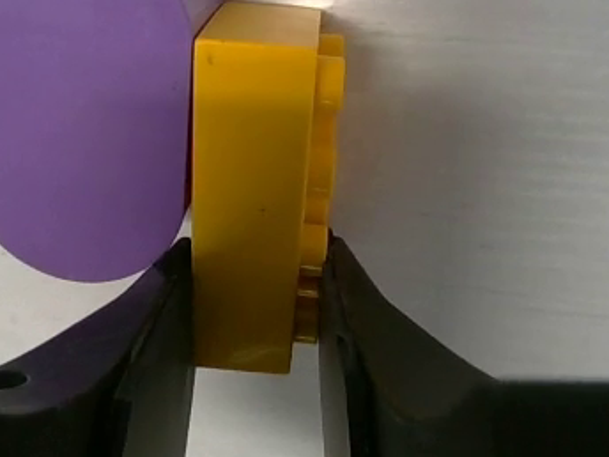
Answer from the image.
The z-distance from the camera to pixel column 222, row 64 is 4.2 in.
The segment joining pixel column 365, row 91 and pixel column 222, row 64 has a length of 1.5 in.
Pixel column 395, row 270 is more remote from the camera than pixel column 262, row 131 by 1.7 in.
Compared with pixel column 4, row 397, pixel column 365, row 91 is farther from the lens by 2.7 in.
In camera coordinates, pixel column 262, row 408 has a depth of 7.1 in.
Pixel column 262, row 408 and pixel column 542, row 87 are 4.1 in apart.
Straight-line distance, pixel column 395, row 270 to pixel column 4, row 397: 3.9 in.
